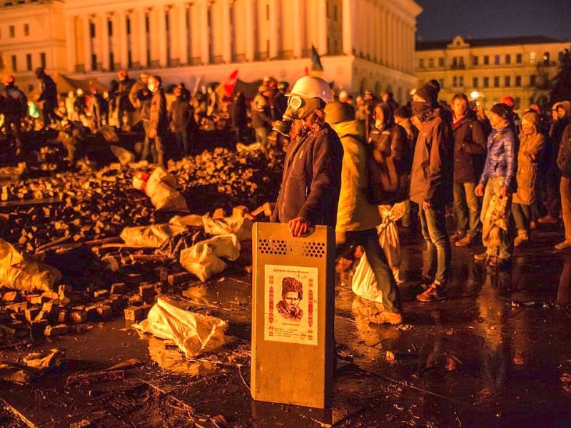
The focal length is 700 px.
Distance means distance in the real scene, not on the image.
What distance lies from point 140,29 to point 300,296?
243 feet

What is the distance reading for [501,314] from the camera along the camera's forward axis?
6.81 metres

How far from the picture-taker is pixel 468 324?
6477 mm

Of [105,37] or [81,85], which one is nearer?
[81,85]

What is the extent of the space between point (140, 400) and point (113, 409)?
0.21 m

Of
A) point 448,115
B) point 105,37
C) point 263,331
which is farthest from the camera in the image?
point 105,37

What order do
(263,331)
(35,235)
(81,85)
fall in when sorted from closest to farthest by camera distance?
(263,331), (35,235), (81,85)

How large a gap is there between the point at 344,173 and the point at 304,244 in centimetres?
185

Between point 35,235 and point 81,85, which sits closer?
point 35,235

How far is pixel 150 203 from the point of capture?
12.0 meters

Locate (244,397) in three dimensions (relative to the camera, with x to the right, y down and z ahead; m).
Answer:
(-0.28, 1.24, 4.73)

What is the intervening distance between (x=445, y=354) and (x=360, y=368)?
0.76m

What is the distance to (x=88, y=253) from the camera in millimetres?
8578

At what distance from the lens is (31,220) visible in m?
10.6

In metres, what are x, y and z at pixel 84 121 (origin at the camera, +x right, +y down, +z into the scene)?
(-7.18, -3.30, 25.14)

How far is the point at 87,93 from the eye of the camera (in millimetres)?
28281

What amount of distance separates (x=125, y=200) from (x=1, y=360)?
21.2 ft

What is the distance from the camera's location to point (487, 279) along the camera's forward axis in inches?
326

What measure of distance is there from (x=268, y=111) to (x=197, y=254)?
410 inches

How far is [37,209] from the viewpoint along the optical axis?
11.1m

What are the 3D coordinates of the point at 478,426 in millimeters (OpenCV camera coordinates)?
(1172, 1289, 4273)

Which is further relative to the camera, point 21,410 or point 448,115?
point 448,115

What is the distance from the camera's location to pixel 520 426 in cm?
425
